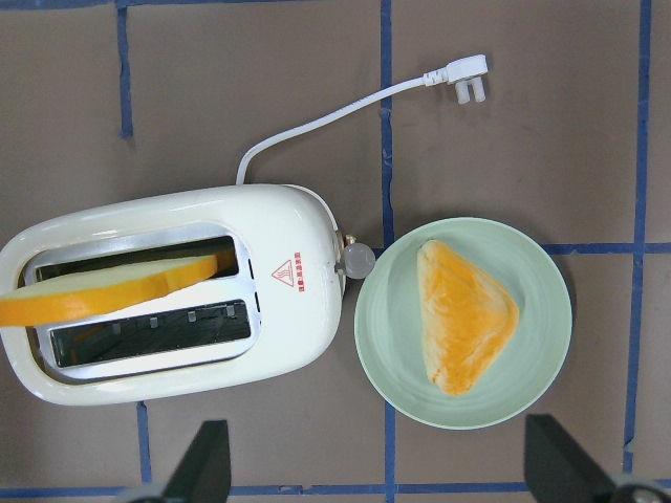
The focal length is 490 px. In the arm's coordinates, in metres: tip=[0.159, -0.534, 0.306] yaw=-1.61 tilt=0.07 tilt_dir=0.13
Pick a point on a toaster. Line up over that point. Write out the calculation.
Toaster: at (255, 322)
Going straight down, the gripper lands at: (356, 303)
Error right in the picture ≈ -0.067 m
Error up in the picture ≈ 0.008 m (as if seen from straight overhead; perspective puts the point's pixel below the landing spot)
Picture right, in the arm's axes = (cos(yaw), sin(yaw)) = (cos(-1.61), sin(-1.61)) = (-0.039, -0.999)
Picture up, in the arm's axes = (-sin(yaw), cos(yaw)) = (0.999, -0.039)
Move = error right × picture right + error up × picture up = -0.067 × (-0.039, -0.999) + 0.008 × (0.999, -0.039) = (0.011, 0.067) m
Goal = tip + move = (0.159, -0.534) + (0.011, 0.067) = (0.170, -0.467) m
Distance to move = √(0.011² + 0.067²) = 0.068 m
Lined up already (within 0.02 m)? 0.068 ≥ 0.02, so no
